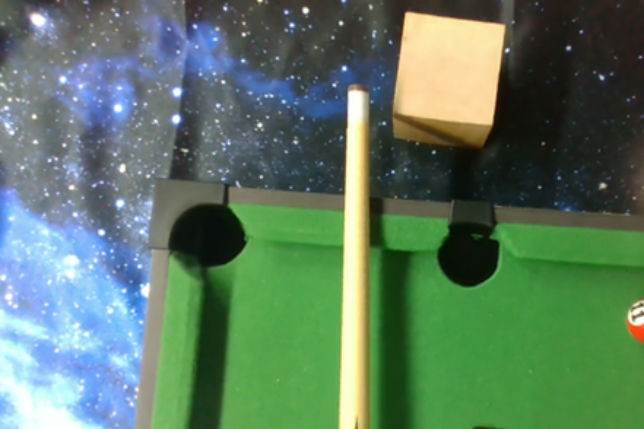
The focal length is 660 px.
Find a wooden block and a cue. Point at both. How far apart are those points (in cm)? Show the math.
Wooden block: at (451, 45), depth ≈ 37.7 cm
Cue: at (354, 336), depth ≈ 34.3 cm
Offset in the image plane ≈ 17.0 cm
Depth offset = 37.7 - 34.3 = 3.4 cm
Distance = sqrt(offset in the image plane^2 + depth offset^2) = sqrt(17.0^2 + 3.4^2) = 17.3 cm
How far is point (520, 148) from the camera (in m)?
0.433
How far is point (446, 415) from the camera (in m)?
0.370
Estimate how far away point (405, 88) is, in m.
0.375
